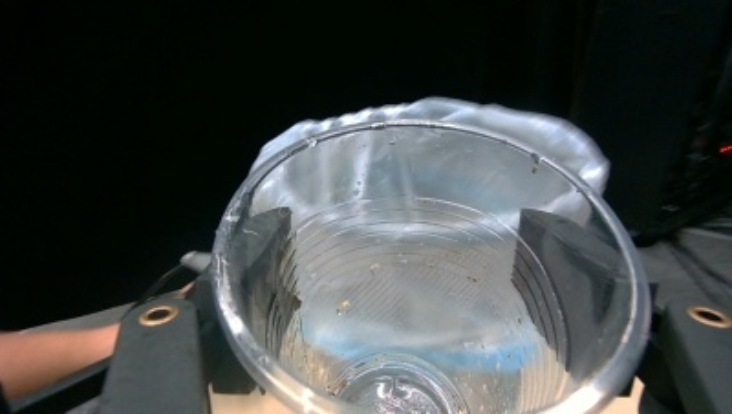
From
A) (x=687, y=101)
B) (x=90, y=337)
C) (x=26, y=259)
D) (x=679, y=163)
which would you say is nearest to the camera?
(x=90, y=337)

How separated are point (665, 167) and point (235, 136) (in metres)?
1.527

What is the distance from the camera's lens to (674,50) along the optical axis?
1285 mm

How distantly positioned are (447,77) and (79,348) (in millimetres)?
1393

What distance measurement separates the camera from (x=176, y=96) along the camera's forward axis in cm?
112.1

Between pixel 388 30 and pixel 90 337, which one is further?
pixel 388 30

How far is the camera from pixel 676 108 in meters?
1.352

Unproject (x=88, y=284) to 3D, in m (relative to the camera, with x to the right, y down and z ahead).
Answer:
(-0.870, 0.244, 1.245)

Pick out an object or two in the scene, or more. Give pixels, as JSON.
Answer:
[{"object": "cup", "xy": [421, 292]}]

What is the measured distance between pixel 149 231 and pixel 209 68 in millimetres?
540

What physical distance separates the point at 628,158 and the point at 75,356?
173.8cm

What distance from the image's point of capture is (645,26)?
1.303 metres

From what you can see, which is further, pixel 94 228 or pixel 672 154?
pixel 672 154

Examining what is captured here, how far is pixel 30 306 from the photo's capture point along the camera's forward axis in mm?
1199

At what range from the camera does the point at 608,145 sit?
152.6 centimetres

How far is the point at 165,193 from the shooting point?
122.1cm

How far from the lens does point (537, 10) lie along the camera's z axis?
138.1cm

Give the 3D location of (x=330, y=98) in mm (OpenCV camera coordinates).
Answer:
(-118, -360, 1320)
